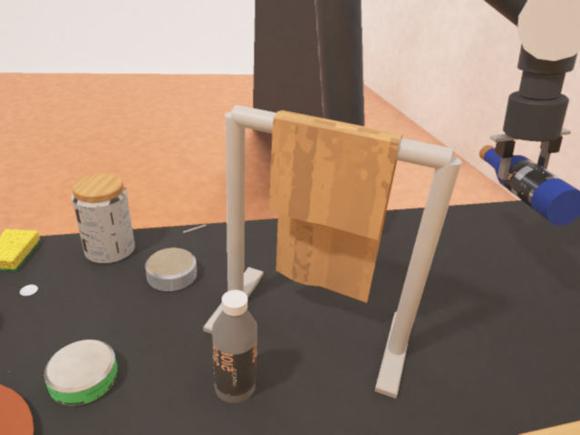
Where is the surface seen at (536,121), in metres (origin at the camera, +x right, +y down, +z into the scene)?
(0.370, -0.143, 0.658)

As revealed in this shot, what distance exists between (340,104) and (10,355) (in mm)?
636

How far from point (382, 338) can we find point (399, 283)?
146 mm

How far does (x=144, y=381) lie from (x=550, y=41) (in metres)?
0.72

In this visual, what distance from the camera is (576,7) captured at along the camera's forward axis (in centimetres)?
56.7

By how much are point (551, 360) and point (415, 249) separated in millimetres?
329

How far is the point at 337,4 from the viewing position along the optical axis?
0.69m

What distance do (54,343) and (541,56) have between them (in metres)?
0.80

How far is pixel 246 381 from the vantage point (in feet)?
1.89

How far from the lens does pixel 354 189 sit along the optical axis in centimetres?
54.4

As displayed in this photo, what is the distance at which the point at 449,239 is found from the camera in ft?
3.11

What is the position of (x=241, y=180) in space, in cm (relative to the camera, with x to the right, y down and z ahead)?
(-6.7, -5.1, 61.6)

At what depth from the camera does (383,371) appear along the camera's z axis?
0.64 metres

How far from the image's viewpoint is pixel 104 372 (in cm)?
58.0

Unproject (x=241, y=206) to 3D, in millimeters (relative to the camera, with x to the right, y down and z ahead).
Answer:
(-69, -16, 638)

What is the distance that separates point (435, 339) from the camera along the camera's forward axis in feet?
2.32

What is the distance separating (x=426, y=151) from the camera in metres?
0.50

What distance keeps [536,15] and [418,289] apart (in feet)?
1.31
